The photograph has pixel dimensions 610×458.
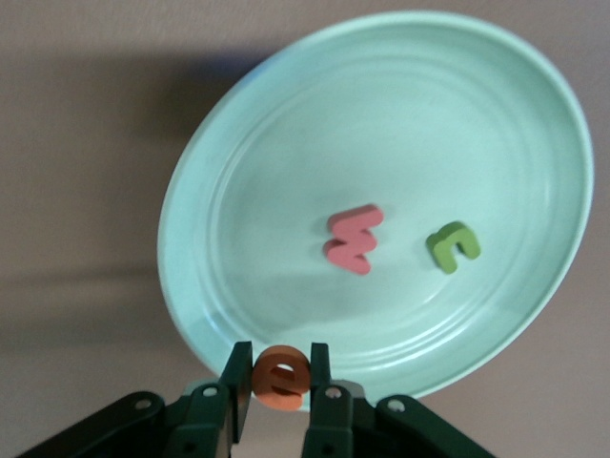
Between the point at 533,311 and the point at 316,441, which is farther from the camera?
the point at 533,311

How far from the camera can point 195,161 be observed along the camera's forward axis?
13.8cm

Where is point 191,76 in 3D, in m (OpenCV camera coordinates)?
(-0.047, -0.061, 0.147)

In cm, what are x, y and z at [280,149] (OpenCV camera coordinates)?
(-1.1, -3.5, 15.8)

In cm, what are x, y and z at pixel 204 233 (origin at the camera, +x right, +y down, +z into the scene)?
(-4.6, 0.1, 16.3)

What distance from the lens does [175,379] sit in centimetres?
21.5

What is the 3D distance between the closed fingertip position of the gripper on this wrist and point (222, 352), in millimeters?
38

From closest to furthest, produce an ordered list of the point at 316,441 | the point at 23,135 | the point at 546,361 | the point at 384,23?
the point at 316,441, the point at 384,23, the point at 23,135, the point at 546,361

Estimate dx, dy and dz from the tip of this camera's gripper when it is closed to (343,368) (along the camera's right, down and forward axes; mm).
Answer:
(32, 21, 50)

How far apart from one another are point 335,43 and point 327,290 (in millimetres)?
118

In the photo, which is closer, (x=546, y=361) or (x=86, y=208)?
(x=86, y=208)

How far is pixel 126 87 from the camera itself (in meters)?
0.14

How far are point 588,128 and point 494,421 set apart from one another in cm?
22.1

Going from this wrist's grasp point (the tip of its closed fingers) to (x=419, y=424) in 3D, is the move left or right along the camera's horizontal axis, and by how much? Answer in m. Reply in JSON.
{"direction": "right", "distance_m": 0.042}

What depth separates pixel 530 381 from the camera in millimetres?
267

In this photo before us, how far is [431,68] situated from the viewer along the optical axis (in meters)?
0.15

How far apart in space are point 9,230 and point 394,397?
0.571 ft

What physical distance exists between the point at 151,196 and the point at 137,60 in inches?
2.20

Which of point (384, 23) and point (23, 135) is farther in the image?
point (23, 135)

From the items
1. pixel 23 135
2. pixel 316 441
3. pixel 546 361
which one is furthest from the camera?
pixel 546 361

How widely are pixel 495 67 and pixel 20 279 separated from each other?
230 mm

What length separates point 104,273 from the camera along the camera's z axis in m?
0.18

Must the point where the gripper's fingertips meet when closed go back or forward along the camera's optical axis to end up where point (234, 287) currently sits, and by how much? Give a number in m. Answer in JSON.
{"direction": "forward", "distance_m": 0.019}

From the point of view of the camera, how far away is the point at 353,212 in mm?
177

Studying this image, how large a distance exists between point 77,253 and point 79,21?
0.10 m

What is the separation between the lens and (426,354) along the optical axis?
21.6 cm

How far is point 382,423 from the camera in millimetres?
106
